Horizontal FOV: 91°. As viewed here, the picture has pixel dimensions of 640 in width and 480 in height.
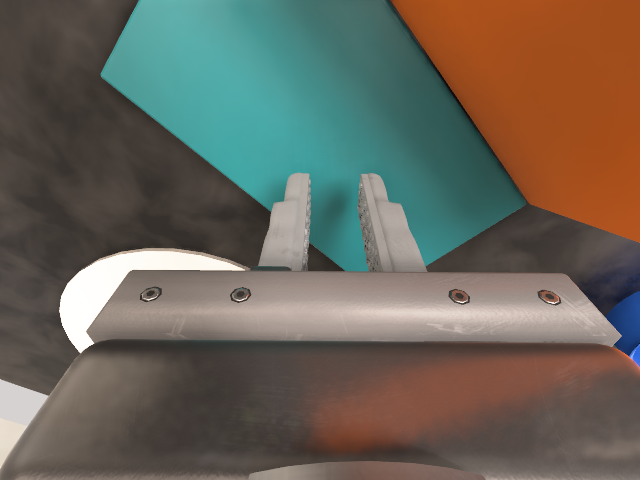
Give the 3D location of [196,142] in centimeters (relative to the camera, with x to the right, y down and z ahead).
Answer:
(-6.9, -5.4, 17.4)

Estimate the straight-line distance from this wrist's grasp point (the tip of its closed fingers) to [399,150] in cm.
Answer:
4.7

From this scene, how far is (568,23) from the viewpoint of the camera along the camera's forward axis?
0.276 ft

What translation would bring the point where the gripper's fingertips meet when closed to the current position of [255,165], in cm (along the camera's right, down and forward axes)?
(-4.5, -1.8, 2.0)

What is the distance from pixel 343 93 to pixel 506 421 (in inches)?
5.92

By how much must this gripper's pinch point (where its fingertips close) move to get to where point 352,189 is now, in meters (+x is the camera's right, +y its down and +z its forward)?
(0.012, -0.005, 0.029)

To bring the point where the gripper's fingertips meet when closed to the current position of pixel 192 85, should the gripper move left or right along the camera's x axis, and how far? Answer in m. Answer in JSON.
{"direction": "left", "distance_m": 0.071}

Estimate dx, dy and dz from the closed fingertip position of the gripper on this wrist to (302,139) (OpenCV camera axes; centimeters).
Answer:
(-1.7, -3.0, 1.1)

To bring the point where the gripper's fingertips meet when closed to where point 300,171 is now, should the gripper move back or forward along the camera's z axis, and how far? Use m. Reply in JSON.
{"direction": "forward", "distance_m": 0.022}

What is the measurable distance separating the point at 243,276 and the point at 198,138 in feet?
0.410

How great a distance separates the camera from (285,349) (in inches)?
2.38

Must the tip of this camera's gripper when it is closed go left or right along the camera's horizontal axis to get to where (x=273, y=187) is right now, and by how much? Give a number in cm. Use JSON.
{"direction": "left", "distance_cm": 3.6}

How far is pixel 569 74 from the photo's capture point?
97mm

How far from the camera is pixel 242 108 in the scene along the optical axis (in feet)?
0.535

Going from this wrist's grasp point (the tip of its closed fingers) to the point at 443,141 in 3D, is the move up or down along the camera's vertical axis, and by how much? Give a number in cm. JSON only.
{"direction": "up", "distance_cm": 2.9}

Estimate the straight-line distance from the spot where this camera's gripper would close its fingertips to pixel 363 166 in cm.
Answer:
3.2

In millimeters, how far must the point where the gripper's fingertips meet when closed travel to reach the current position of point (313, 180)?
30

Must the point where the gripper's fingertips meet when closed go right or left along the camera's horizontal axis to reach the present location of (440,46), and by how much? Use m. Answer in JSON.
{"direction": "right", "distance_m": 0.044}

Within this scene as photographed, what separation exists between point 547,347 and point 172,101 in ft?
0.596

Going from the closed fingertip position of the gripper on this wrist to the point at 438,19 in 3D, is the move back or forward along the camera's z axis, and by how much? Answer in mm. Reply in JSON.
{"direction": "back", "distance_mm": 40}
